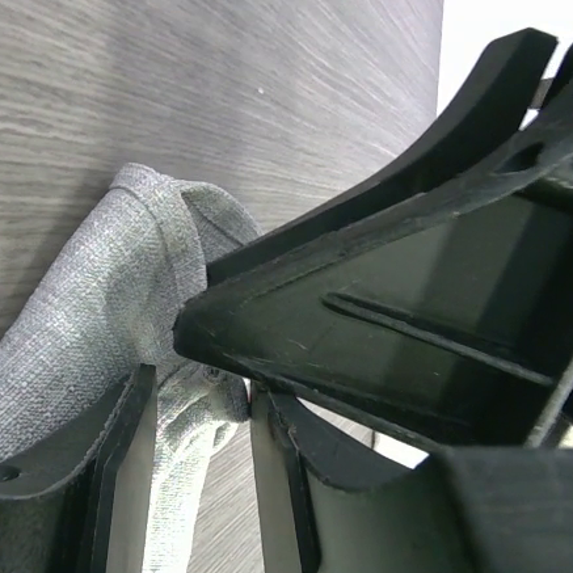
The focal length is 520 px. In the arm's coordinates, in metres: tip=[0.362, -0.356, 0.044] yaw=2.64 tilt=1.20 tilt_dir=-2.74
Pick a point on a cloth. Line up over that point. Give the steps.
Cloth: at (100, 315)
Going straight down, the gripper lands at: (202, 380)
Gap right in the image ≈ -0.028 m
Gap up in the image ≈ 0.019 m
Image right, in the arm's axes = (cos(yaw), sin(yaw)) = (cos(2.64), sin(2.64)) = (-0.877, 0.481)
Image up, in the arm's axes = (-sin(yaw), cos(yaw)) = (-0.481, -0.877)
Move = gap right × image right + gap up × image up = -0.028 × (-0.877, 0.481) + 0.019 × (-0.481, -0.877) = (0.015, -0.030) m
Goal = tip + move = (0.362, -0.356) + (0.015, -0.030) = (0.377, -0.386) m
Length of the move = √(0.015² + (-0.030)²) = 0.034 m
Lined up already (within 0.02 m)? 0.034 ≥ 0.02, so no
